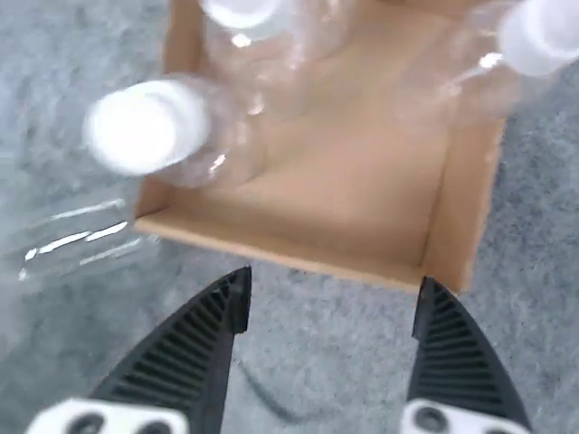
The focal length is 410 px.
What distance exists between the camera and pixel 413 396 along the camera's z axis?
0.282 feet

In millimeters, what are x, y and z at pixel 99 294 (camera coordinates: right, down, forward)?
(-114, 44, 235)

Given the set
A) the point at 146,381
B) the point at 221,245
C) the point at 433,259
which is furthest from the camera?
the point at 433,259

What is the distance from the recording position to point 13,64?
0.229m

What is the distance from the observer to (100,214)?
23.3cm

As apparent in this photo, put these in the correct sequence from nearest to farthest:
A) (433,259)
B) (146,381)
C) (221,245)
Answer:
1. (146,381)
2. (221,245)
3. (433,259)

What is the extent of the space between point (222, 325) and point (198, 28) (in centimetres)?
17.8

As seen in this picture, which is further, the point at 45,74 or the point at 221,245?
the point at 45,74

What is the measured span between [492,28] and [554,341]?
204mm

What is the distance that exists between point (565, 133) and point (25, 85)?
314 millimetres

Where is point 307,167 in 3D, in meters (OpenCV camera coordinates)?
(0.005, -0.029, 0.235)

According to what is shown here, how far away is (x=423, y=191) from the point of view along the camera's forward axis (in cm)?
23.9

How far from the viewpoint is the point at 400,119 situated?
0.234 meters

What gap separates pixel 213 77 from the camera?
22.9 centimetres

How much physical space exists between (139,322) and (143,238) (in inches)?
1.93

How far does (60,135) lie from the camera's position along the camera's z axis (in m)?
0.230

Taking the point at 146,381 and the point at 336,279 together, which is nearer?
the point at 146,381

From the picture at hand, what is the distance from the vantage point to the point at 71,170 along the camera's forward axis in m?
0.231

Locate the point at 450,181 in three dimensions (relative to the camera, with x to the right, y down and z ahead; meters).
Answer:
(0.085, -0.020, 0.227)

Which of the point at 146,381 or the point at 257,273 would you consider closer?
the point at 146,381

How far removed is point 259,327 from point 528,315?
0.164m

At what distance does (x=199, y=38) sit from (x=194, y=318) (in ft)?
0.573

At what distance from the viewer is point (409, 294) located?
0.244 m
